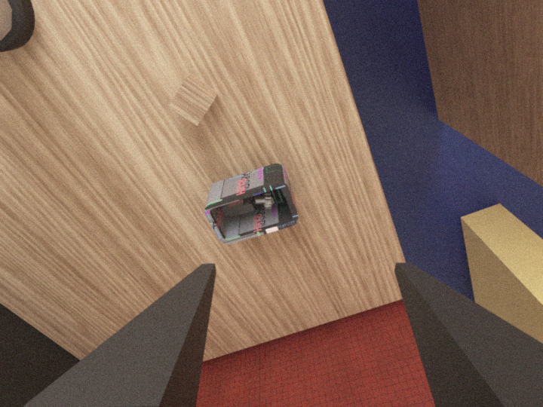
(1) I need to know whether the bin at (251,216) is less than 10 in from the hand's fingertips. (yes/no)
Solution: no
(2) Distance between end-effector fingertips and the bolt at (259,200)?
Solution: The straight-line distance between the gripper tips and the bolt at (259,200) is 12.7 in.
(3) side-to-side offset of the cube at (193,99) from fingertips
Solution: The left/right displacement of the cube at (193,99) relative to the tool tip is 4.1 in left.
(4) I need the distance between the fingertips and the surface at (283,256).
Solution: The gap from the gripper tips to the surface at (283,256) is around 16.2 in.
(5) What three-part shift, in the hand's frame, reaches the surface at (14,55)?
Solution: The move that takes the tool tip to the surface at (14,55), in its own frame, is 12.1 in left, 1.6 in up and 11.6 in forward.
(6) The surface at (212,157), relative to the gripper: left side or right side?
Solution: To line up with the surface at (212,157), the gripper must shift left.
